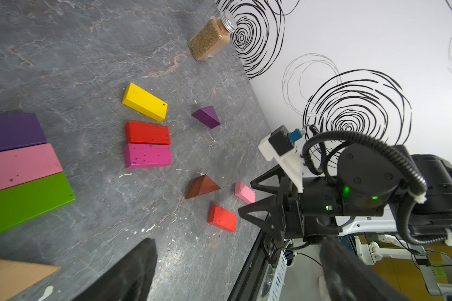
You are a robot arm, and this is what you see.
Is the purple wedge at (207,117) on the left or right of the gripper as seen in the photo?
left
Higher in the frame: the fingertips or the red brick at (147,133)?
the red brick at (147,133)
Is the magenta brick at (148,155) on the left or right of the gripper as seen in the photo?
left
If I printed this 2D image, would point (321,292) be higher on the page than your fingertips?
nope
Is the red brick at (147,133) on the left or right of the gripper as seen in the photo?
left
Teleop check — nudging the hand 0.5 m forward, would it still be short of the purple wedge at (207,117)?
nope
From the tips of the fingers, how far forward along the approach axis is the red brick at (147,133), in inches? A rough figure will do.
7 in
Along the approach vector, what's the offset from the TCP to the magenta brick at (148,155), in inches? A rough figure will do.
6 in
